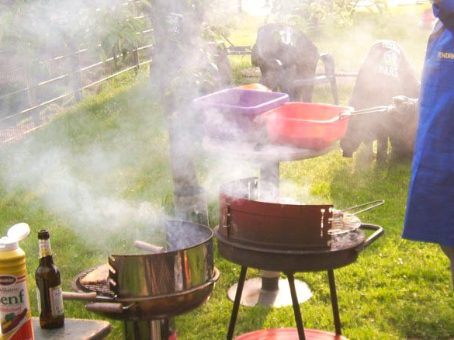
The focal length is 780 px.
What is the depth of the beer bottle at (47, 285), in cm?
267.4
